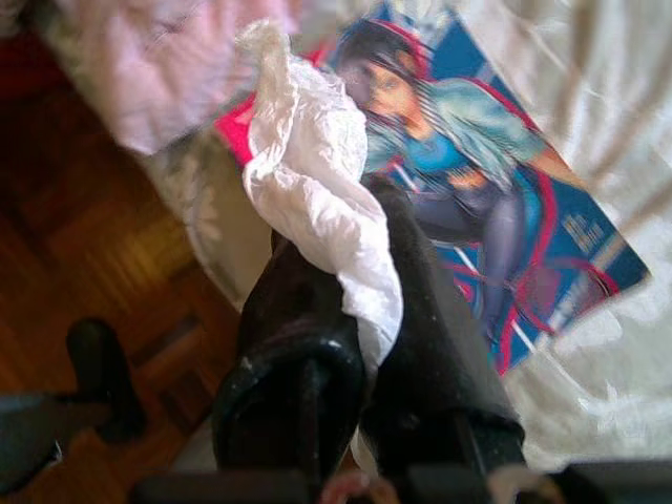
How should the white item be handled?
Grip it gently, since it is thin and could tear easily.
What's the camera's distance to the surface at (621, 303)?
24.8 cm
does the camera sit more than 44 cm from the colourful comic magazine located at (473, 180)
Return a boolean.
False
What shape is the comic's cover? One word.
Rectangular
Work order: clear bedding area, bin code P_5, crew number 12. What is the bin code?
P_5
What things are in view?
A crumpled white tissue, a colourful comic, black gripper parts, pale and pink fabric, and a wooden floor are in view.
